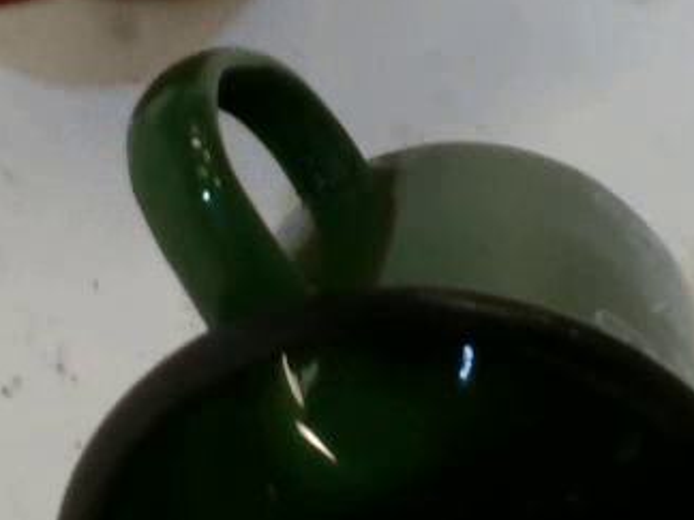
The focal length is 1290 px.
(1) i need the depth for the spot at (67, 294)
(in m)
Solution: approx. 0.346 meters
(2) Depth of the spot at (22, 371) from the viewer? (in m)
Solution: approx. 0.352 meters
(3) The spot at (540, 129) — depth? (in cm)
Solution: approx. 31.4 centimeters
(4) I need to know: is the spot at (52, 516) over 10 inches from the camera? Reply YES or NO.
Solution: YES
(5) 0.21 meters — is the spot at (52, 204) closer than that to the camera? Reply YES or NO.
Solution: NO
